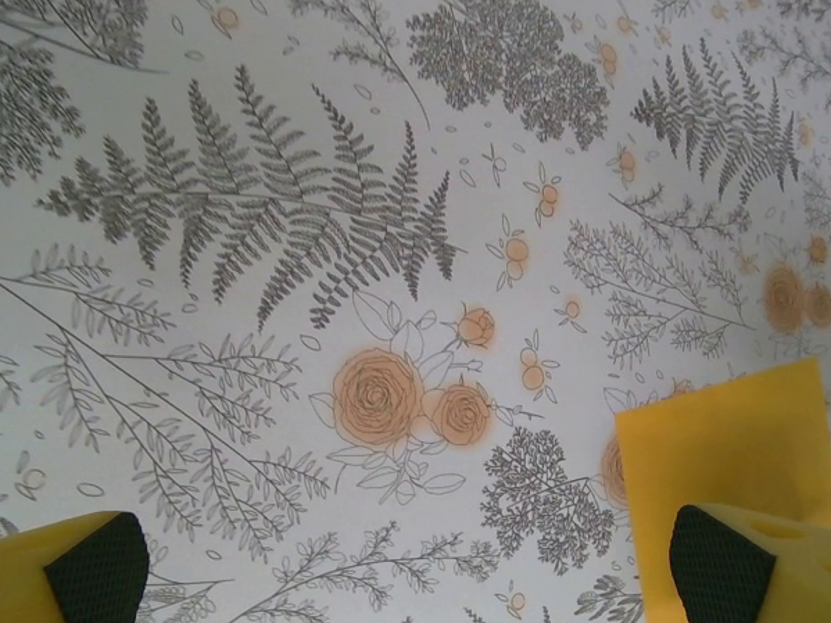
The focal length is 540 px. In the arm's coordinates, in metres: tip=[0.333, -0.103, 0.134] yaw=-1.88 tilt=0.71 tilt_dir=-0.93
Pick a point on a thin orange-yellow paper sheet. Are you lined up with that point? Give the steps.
Thin orange-yellow paper sheet: pixel (741, 443)
Going straight down, the gripper lands at: (260, 460)
Offset right in the picture ~ 0.282 m
Offset up in the picture ~ -0.009 m (measured parallel to the ground, though from here the point appears above the landing spot)
Picture right, in the arm's axes = (cos(yaw), sin(yaw)) = (cos(-1.88), sin(-1.88)) = (-0.304, -0.953)
Picture up, in the arm's axes = (-sin(yaw), cos(yaw)) = (0.953, -0.304)
Move = offset right * picture right + offset up * picture up = 0.282 * (-0.304, -0.953) + (-0.009) * (0.953, -0.304) = (-0.094, -0.266) m
Target = tip + move = (0.333, -0.103) + (-0.094, -0.266) = (0.239, -0.369) m
Distance to move = sqrt((-0.094)**2 + (-0.266)**2) = 0.282 m
Lined up (within 0.02 m)? 0.282 >= 0.02, so no
